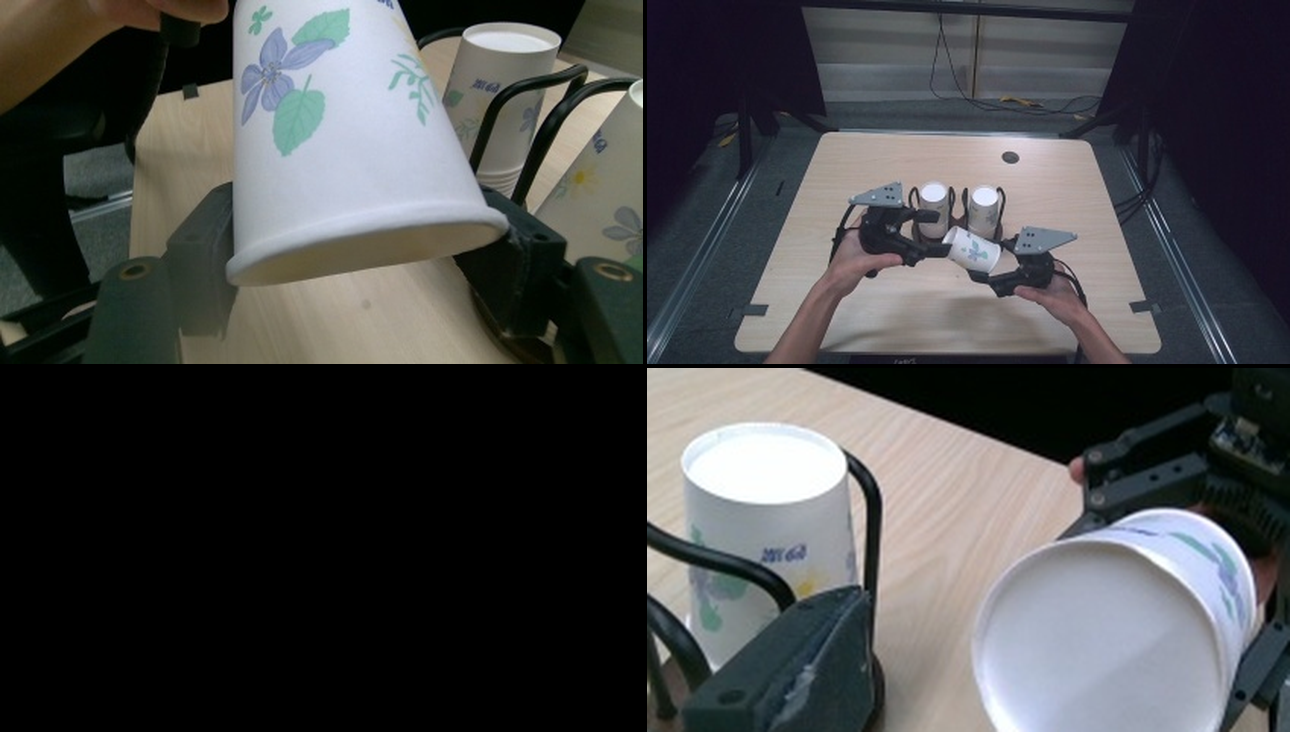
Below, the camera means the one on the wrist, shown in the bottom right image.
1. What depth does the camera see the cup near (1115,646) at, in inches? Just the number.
4.2
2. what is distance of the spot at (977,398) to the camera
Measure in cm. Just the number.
110.0
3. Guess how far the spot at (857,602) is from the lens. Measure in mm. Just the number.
95
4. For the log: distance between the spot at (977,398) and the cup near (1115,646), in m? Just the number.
1.039
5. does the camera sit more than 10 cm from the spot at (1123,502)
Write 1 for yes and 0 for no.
1
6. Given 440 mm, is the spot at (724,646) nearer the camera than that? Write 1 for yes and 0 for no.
1
